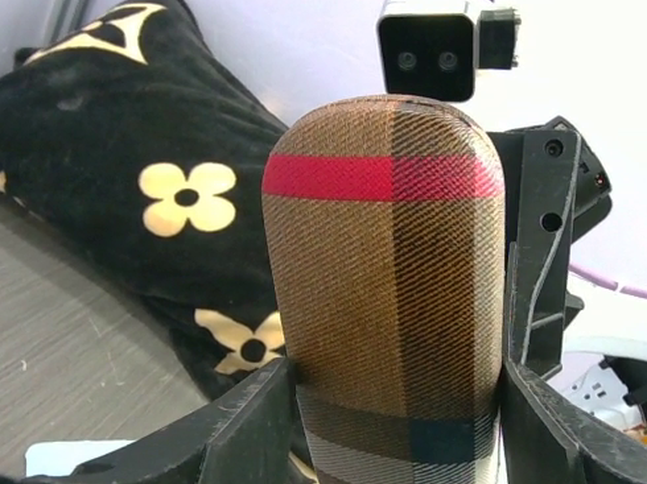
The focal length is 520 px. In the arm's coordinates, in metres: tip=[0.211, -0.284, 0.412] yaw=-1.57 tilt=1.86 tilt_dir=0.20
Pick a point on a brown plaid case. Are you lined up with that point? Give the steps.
Brown plaid case: pixel (384, 185)
Going straight down, the gripper lands at: (317, 461)
Error right in the picture: about -0.033 m, after correcting for the viewing angle (in raw pixels, the point is right of the landing spot)
Error up in the picture: about -0.012 m, after correcting for the viewing angle (in raw pixels, the point is above the landing spot)
Picture right, in the arm's axes = (cos(yaw), sin(yaw)) = (cos(-1.57), sin(-1.57)) = (0.001, -1.000)
Picture up, in the arm's axes = (-sin(yaw), cos(yaw)) = (1.000, 0.001)
Move = error right * picture right + error up * picture up = -0.033 * (0.001, -1.000) + (-0.012) * (1.000, 0.001) = (-0.012, 0.033) m
New position = tip + move = (0.211, -0.284) + (-0.012, 0.033) = (0.199, -0.251) m
Length of the move = sqrt((-0.012)^2 + 0.033^2) = 0.035 m
Lined up (within 0.02 m)? 0.035 >= 0.02, so no
